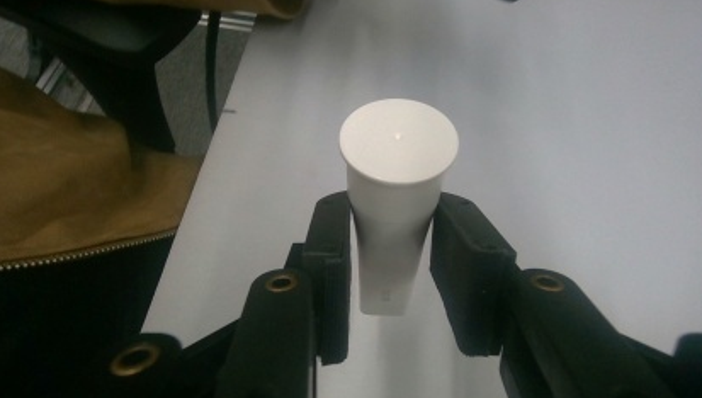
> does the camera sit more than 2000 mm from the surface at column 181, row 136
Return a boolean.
False
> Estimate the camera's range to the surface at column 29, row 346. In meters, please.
Estimated at 0.183 m.
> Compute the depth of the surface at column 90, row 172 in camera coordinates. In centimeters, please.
24.1 cm or so.
